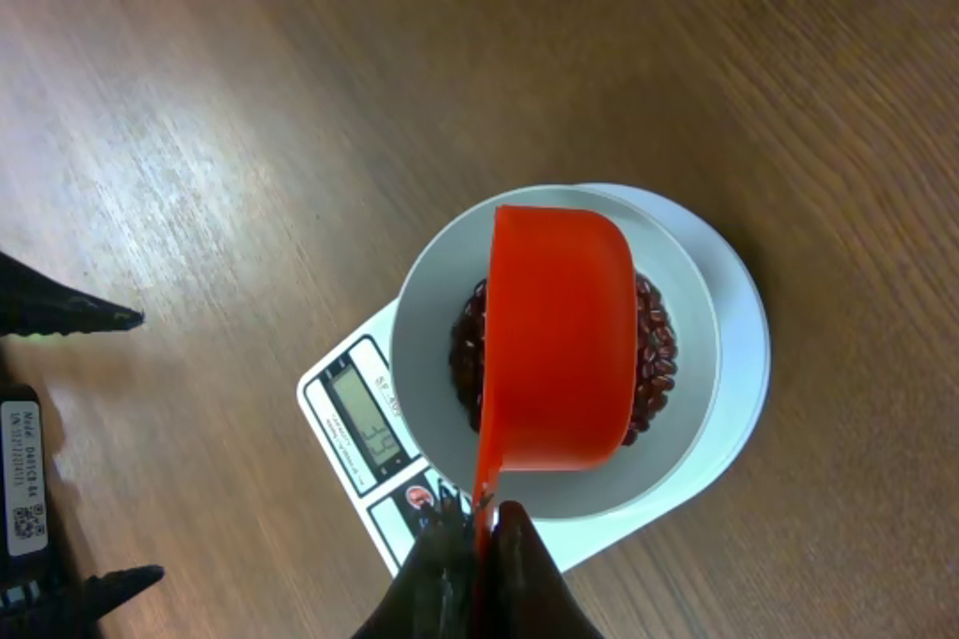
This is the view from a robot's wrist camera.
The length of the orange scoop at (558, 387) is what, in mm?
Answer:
Measured end to end, the orange scoop at (558, 387) is approximately 49 mm.
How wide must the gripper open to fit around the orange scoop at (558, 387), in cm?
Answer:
A gripper closing on the orange scoop at (558, 387) needs an opening of about 2.7 cm.
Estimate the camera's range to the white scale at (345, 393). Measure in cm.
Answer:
From the lens, the white scale at (345, 393) is about 30.6 cm away.
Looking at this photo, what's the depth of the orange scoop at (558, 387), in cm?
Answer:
From the viewpoint of this photo, the orange scoop at (558, 387) is 9.8 cm away.
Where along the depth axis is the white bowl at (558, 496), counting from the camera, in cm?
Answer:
The range from the camera to the white bowl at (558, 496) is 21.9 cm.
